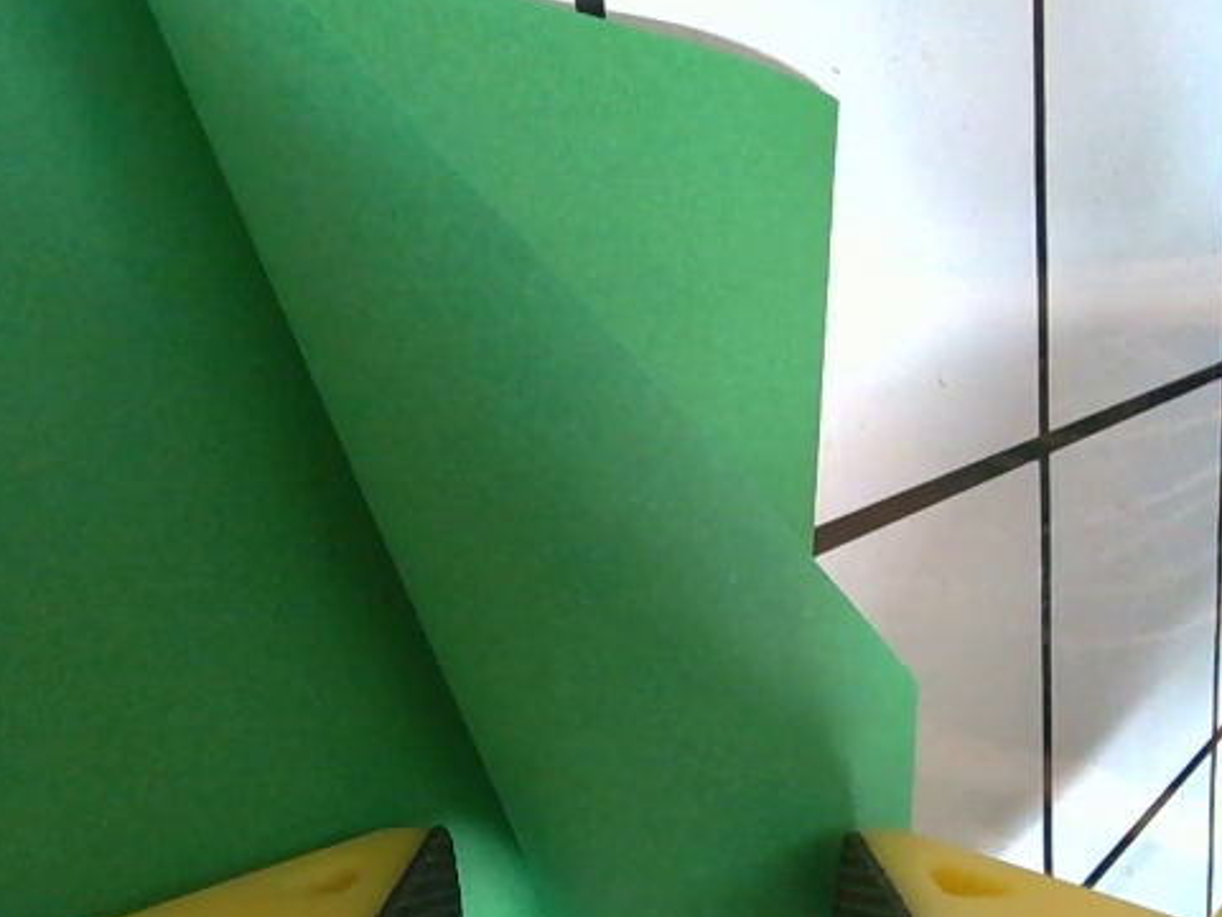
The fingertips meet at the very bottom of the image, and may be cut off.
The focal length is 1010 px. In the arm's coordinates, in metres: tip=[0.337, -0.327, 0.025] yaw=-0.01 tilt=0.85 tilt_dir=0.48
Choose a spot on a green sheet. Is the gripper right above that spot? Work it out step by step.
Green sheet: at (479, 286)
Where the gripper would land: (647, 874)
Error right in the image ≈ -0.018 m
Error up in the image ≈ 0.053 m
Image right, in the arm's axes = (cos(yaw), sin(yaw)) = (cos(-0.01), sin(-0.01)) = (1.000, -0.010)
Image up, in the arm's axes = (-sin(yaw), cos(yaw)) = (0.010, 1.000)
Move = error right × image right + error up × image up = -0.018 × (1.000, -0.010) + 0.053 × (0.010, 1.000) = (-0.017, 0.053) m
Target = tip + move = (0.337, -0.327) + (-0.017, 0.053) = (0.320, -0.274) m
Distance to move = √((-0.017)² + 0.053²) = 0.056 m
Lined up (within 0.02 m)? 0.056 ≥ 0.02, so no
